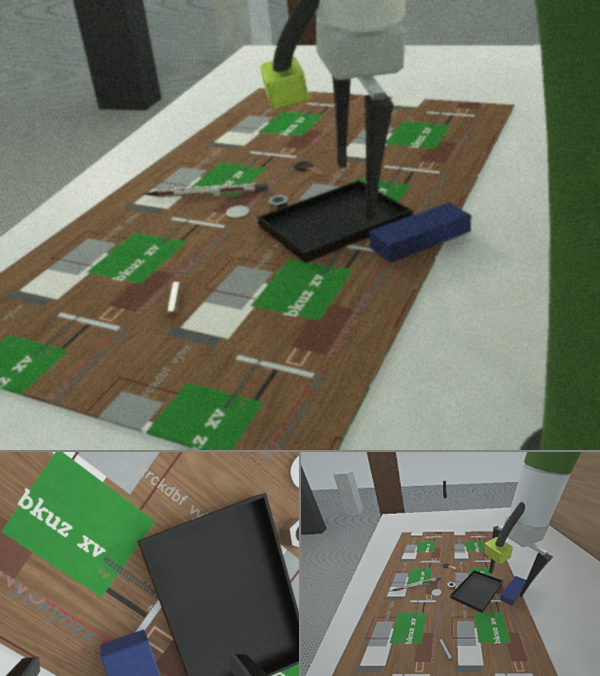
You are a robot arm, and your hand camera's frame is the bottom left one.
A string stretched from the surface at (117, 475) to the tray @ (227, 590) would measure 0.11 m.
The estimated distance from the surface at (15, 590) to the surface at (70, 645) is 0.05 m.
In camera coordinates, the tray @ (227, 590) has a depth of 0.17 m.
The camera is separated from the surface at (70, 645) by 0.16 m.
